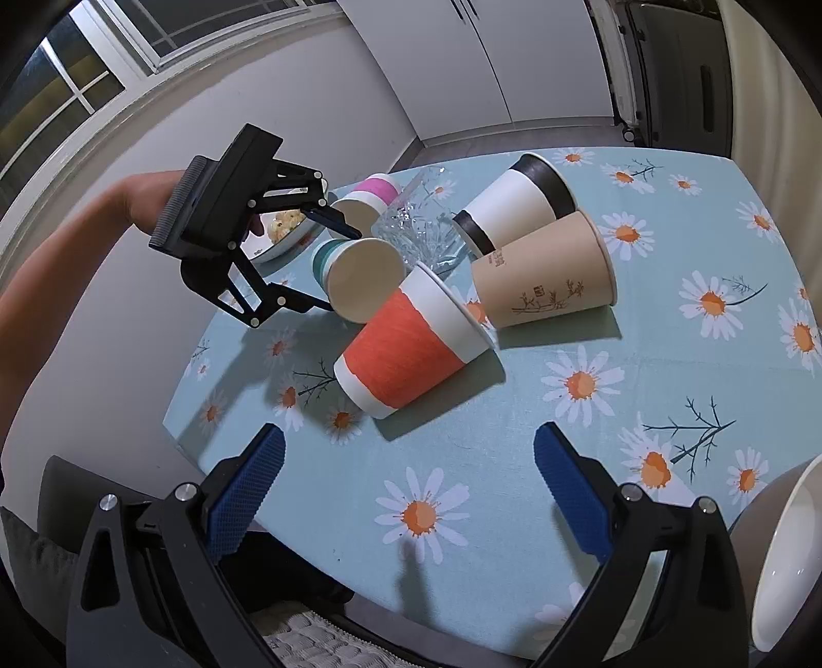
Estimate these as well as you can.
**Question:** How wide does the orange-banded cup measure? No need to be exact. Spell it out.
**Answer:** six centimetres

**Question:** How far into the scene is the table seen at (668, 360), counting from the camera? No need to be exact. Spell it out.
**Answer:** sixteen centimetres

**Question:** How far does the orange-banded cup extend at its longest? No need to be exact. Spell it out.
**Answer:** nine centimetres

**Question:** Report the depth value at the orange-banded cup. No need to be exact. Spell it out.
**Answer:** nineteen centimetres

